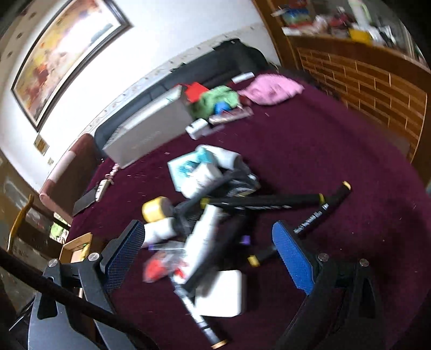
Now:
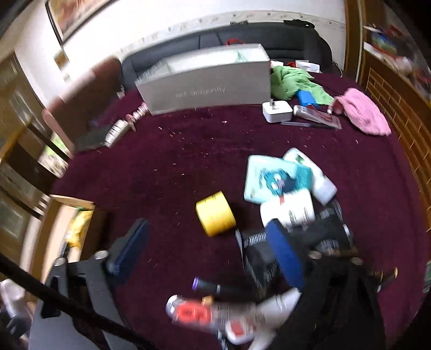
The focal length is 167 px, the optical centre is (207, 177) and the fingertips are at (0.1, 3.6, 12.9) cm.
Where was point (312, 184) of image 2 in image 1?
[216, 160]
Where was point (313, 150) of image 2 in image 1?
[226, 140]
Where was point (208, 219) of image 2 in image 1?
[150, 213]
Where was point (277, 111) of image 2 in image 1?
[196, 129]
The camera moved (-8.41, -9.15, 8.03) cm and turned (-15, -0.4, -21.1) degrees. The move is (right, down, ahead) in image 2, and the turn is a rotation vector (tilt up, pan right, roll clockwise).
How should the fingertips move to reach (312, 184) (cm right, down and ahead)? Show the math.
In image 1: (216, 160)
Lens distortion: too large to triangulate
Depth by eye: about 16.5 cm
Right of the camera: about 12.2 cm
Down from the camera: about 0.8 cm
Offset = (right, down, depth) - fingertips = (12.2, 0.8, 16.5) - (0.1, 3.6, 12.9) = (12.1, -2.8, 3.6) cm
Between the fingers? no
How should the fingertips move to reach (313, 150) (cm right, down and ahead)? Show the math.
In image 1: (226, 140)
Lens distortion: too large to triangulate
Depth by eye: about 22.0 cm
Right of the camera: about 16.7 cm
Down from the camera: about -4.2 cm
Offset = (right, down, depth) - fingertips = (16.7, -4.2, 22.0) - (0.1, 3.6, 12.9) = (16.6, -7.8, 9.1) cm
Between the fingers? no
